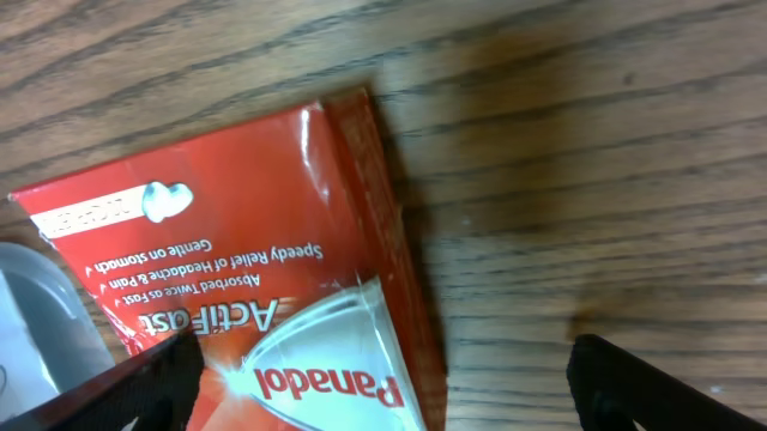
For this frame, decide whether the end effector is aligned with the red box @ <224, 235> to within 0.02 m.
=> No
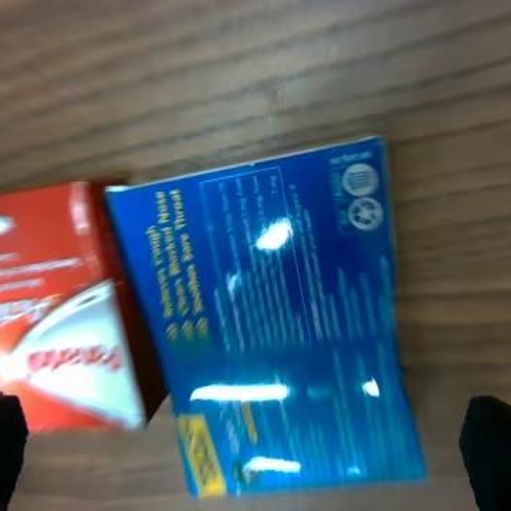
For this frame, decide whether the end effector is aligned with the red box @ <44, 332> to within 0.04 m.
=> No
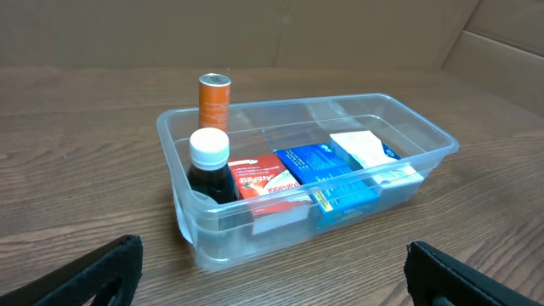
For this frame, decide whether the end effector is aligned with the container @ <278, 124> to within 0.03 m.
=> No
